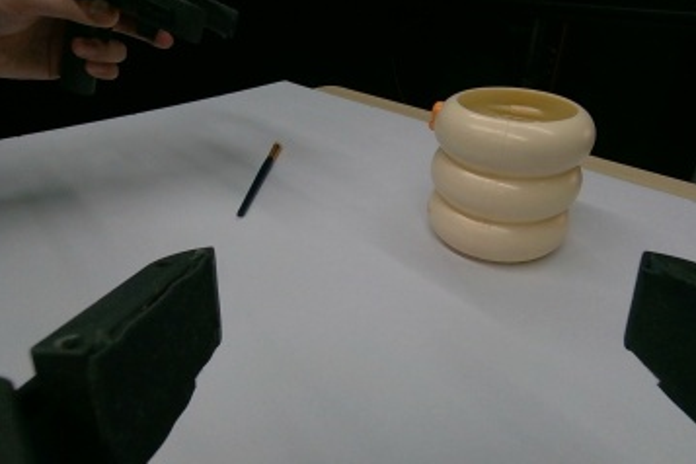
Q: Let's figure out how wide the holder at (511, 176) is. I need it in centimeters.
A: 9.6 cm
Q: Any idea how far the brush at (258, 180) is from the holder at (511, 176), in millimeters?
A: Roughly 239 mm.
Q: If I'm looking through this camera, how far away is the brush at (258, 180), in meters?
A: Roughly 0.396 m.
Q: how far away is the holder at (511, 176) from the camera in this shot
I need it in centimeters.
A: About 25.6 cm.
